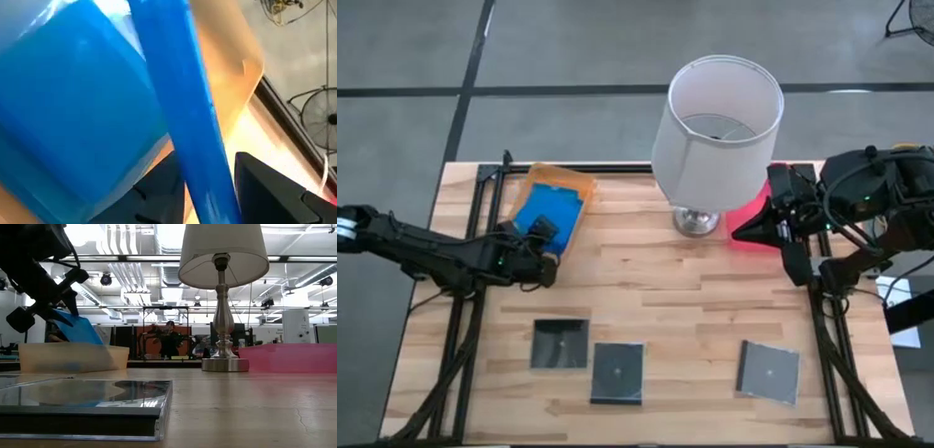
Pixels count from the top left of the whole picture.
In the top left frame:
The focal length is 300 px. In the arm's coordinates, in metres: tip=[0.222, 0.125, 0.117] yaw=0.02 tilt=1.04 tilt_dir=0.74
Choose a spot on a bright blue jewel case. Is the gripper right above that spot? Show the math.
Bright blue jewel case: pixel (27, 102)
Going straight down, the gripper lands at: (77, 173)
Gap right in the image ≈ -0.029 m
Gap up in the image ≈ 0.035 m
Image right, in the arm's axes = (cos(yaw), sin(yaw)) = (cos(0.02), sin(0.02)) = (1.000, 0.020)
Image up, in the arm's axes = (-sin(yaw), cos(yaw)) = (-0.020, 1.000)
Move = gap right × image right + gap up × image up = -0.029 × (1.000, 0.020) + 0.035 × (-0.020, 1.000) = (-0.030, 0.034) m
Goal = tip + move = (0.222, 0.125) + (-0.030, 0.034) = (0.192, 0.159) m
Length of the move = √((-0.030)² + 0.034²) = 0.045 m
Lined up (within 0.02 m)? 0.045 ≥ 0.02, so no
